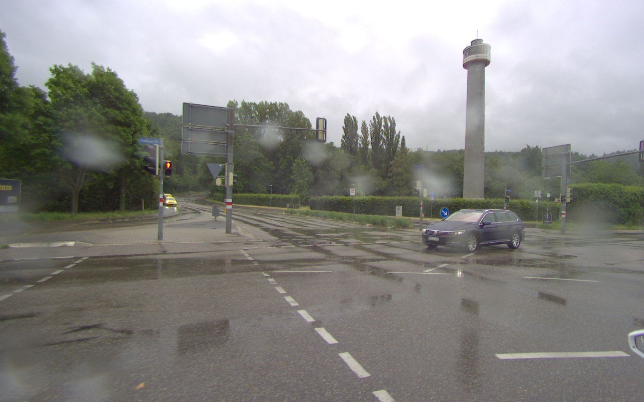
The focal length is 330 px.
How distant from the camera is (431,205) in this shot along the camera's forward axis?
4403 cm

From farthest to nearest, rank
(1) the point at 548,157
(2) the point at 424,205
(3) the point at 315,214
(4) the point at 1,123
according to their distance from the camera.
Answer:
1. (2) the point at 424,205
2. (3) the point at 315,214
3. (1) the point at 548,157
4. (4) the point at 1,123

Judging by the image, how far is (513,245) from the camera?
1300 cm

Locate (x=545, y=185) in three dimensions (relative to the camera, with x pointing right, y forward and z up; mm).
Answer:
(42187, 62920, 3308)

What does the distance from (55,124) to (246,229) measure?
17084 mm

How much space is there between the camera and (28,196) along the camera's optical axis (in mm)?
33927

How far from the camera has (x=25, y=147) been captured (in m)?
23.2

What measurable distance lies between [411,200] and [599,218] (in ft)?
65.5

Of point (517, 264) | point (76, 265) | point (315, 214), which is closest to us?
point (517, 264)

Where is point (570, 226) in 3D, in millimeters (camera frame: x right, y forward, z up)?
(20548, 27592, -1867)

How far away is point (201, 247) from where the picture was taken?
10745 mm

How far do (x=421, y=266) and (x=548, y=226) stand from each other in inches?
545

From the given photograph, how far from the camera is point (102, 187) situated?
36.9 meters

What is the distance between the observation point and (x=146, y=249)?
10.1 metres

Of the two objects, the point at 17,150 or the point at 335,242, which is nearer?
the point at 335,242

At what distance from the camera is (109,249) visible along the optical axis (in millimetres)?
9771

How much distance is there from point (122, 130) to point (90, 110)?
227cm

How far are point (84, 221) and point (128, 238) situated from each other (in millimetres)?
10780

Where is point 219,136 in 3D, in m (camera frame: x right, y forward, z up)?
(-5.24, 16.55, 3.24)

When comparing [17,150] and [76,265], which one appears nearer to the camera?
[17,150]

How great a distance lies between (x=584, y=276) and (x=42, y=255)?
13.2 meters

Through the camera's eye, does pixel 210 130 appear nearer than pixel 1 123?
Yes

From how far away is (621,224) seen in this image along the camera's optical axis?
2891cm
